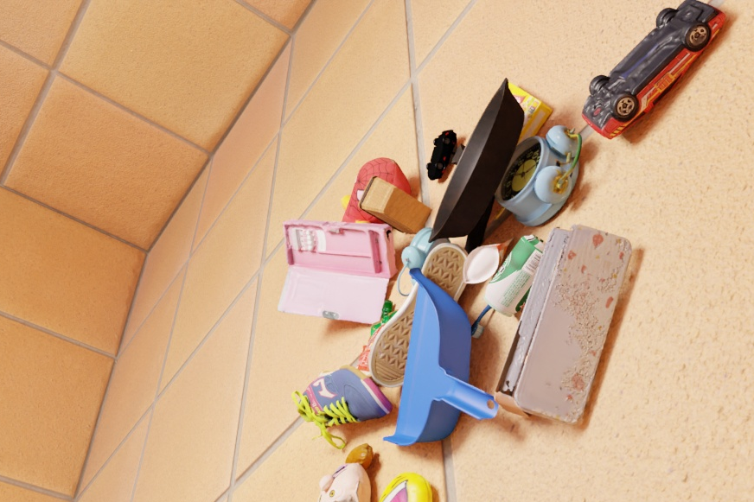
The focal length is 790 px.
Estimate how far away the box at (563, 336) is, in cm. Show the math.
Opposite edges: (597, 229), (535, 416)
Actual size ≈ 22.0 cm
Size in the image = √((597 − 535)² + (416 − 229)²) = 197 px
Depth = focal length × actual size / size in the image = 790 × 22.0 / 197 = 88.2 cm
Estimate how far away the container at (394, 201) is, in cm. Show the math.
Opposite edges: (363, 190), (425, 226)
Actual size ≈ 12.0 cm
Size in the image = √((425 − 363)² + (226 − 190)²) = 72 px
Depth = focal length × actual size / size in the image = 790 × 12.0 / 72 = 131.7 cm
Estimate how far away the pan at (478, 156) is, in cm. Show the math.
Opposite edges: (505, 78), (449, 238)
Actual size ≈ 25.0 cm
Size in the image = √((505 − 449)² + (238 − 78)²) = 170 px
Depth = focal length × actual size / size in the image = 790 × 25.0 / 170 = 116.2 cm
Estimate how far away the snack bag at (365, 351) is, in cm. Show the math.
Opposite edges: (392, 302), (359, 370)
Actual size ≈ 12.2 cm
Size in the image = √((392 − 359)² + (370 − 302)²) = 76 px
Depth = focal length × actual size / size in the image = 790 × 12.2 / 76 = 126.8 cm
